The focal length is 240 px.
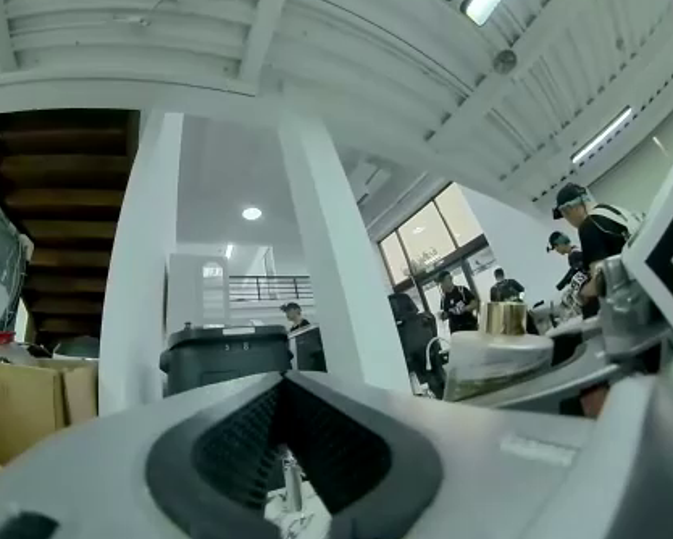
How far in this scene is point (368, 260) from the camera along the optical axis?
1034 mm

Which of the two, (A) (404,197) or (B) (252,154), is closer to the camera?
(B) (252,154)

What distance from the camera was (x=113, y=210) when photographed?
1.273 m

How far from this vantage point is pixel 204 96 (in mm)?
1085

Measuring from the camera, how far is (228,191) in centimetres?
503.3

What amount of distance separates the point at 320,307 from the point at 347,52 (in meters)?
1.640

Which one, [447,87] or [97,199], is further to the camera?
[447,87]

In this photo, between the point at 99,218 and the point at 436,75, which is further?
the point at 436,75

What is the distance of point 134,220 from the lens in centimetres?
76.3

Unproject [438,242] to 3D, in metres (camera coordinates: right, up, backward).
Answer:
(2.682, 0.672, -6.456)

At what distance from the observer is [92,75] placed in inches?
25.87

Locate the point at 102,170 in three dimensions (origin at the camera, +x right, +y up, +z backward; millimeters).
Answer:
(-1580, 698, -1109)

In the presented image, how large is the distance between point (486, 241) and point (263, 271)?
5408 mm

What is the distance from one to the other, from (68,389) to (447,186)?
7267 mm

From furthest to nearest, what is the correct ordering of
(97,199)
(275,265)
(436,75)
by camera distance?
1. (275,265)
2. (436,75)
3. (97,199)

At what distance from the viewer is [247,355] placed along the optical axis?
907mm

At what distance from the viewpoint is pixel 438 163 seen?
232.6 cm

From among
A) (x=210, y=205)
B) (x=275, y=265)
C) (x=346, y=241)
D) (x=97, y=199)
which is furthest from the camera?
(x=275, y=265)

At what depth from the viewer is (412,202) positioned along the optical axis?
21.034 feet

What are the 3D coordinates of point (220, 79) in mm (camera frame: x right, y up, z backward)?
(-618, 1120, -1076)

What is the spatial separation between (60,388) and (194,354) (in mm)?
486

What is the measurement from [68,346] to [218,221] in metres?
5.233

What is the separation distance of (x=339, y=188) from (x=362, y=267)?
1.363 feet
